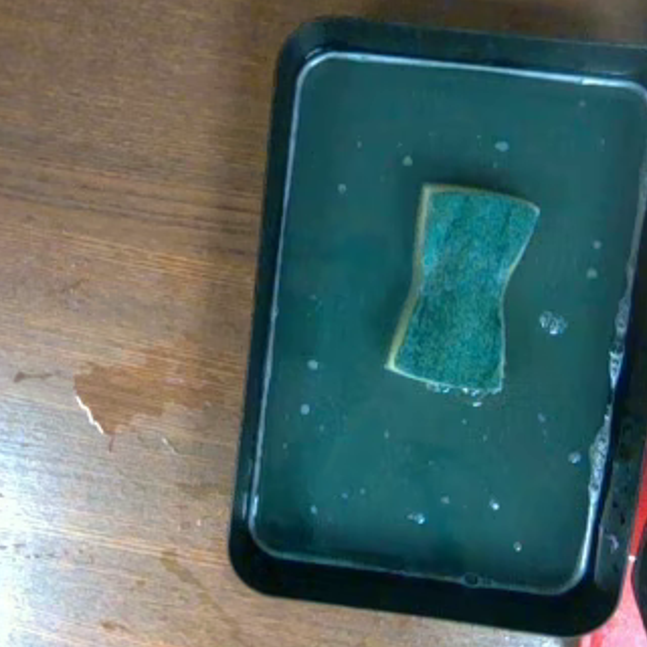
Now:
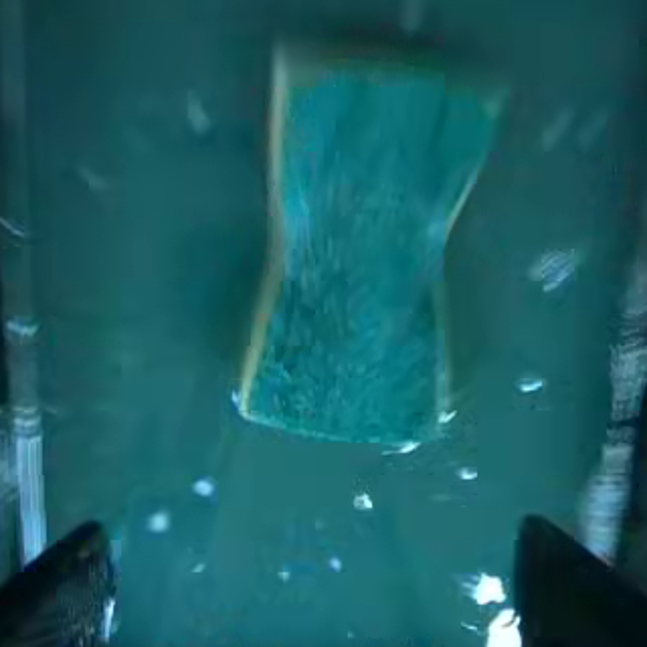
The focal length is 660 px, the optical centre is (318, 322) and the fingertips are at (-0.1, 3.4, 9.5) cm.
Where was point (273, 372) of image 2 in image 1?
[410, 343]
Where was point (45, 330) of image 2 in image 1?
[283, 318]
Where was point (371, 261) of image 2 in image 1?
[466, 287]
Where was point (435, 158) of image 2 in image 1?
[503, 236]
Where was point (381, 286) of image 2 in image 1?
[471, 300]
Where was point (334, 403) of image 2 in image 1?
[442, 362]
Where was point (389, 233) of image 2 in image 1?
[477, 274]
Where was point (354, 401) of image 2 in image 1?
[453, 362]
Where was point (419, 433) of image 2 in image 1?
[487, 384]
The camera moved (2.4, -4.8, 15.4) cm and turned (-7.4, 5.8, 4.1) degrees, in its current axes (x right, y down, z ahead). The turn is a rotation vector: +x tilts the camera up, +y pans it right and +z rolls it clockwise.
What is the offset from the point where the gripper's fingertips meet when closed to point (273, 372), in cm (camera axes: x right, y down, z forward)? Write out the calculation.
Match in image 1: (410, 343)
Lens distortion: small
Corrected for the turn = (410, 343) rotated by (7.4, -5.8, -4.1) degrees = (341, 254)
Parallax in y = 254 - 372 = -118 px
Pixels from centre = 254 - 322 = -68 px
Depth = (focal length · move down - pixels from centre · move ahead) / parallax = (660 · (-4.8) - (-68) · 15.4) / (-118) = (-3168 - (-1047.2)) / (-118) = -2120.8 / (-118) = 18.0 cm
Right of the camera = (x - centre x) · depth / focal length = (273 - 318) · 18.0 / 660 = -1.2 cm
Down from the camera = (y - centre y) · depth / focal length = (372 - 322) · 18.0 / 660 = 1.4 cm
Offset = (right, down, depth) - fingertips = (-1.2, 1.4, 18.0) - (-0.1, 3.4, 9.5) = (-1.1, -2.0, 8.5) cm
Between the fingers? no
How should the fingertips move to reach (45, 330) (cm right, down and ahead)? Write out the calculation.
Match in image 1: (283, 318)
Lens distortion: small
Corrected for the turn = (283, 318) rotated by (7.4, -5.8, -4.1) degrees = (211, 237)
Parallax in x = 211 - 45 = 166 px
Pixels from centre = 211 - 318 = -107 px
Depth = (focal length · move right - pixels from centre · move ahead) / parallax = (660 · 2.4 - (-107) · 15.4) / 166 = (1584 - (-1647.8)) / 166 = 3231.8 / 166 = 19.5 cm
Right of the camera = (x - centre x) · depth / focal length = (45 - 318) · 19.5 / 660 = -8.1 cm
Down from the camera = (y - centre y) · depth / focal length = (330 - 322) · 19.5 / 660 = 0.2 cm
Offset = (right, down, depth) - fingertips = (-8.1, 0.2, 19.5) - (-0.1, 3.4, 9.5) = (-8.0, -3.2, 10.0) cm
Between the fingers? no
